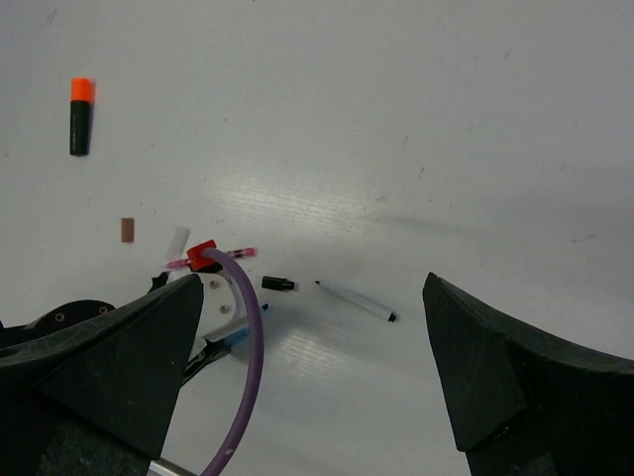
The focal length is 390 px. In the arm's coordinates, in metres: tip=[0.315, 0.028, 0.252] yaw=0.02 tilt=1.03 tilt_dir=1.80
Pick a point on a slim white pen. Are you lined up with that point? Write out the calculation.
Slim white pen: at (356, 299)
Where the gripper would land if lowered straight down: (403, 284)
Error right in the picture ~ -0.047 m
Error up in the picture ~ -0.015 m
Picture right, in the arm's axes = (cos(yaw), sin(yaw)) = (cos(0.02), sin(0.02)) = (1.000, 0.020)
Picture up, in the arm's axes = (-sin(yaw), cos(yaw)) = (-0.020, 1.000)
Move = error right * picture right + error up * picture up = -0.047 * (1.000, 0.020) + (-0.015) * (-0.020, 1.000) = (-0.047, -0.016) m
Target = tip + move = (0.315, 0.028) + (-0.047, -0.016) = (0.268, 0.012) m
Distance to move = sqrt((-0.047)**2 + (-0.016)**2) = 0.050 m
Lined up (within 0.02 m)? 0.050 >= 0.02, so no
